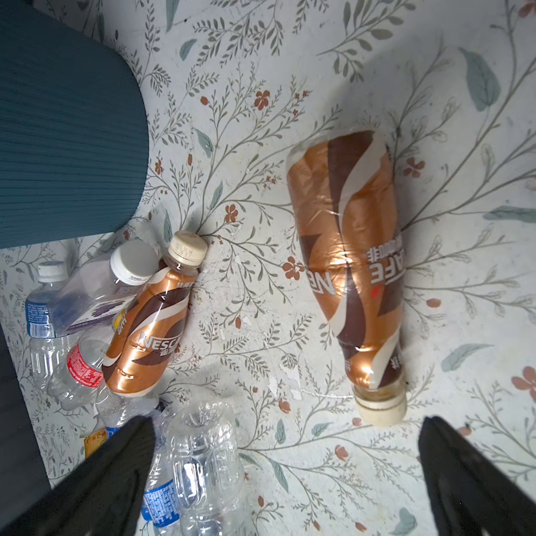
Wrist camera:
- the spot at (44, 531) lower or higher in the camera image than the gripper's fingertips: lower
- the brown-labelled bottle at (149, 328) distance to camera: 0.274 metres
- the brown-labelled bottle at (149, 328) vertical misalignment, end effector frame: 0.087 metres down
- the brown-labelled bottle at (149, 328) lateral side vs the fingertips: left
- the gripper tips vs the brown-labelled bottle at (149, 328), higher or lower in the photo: lower
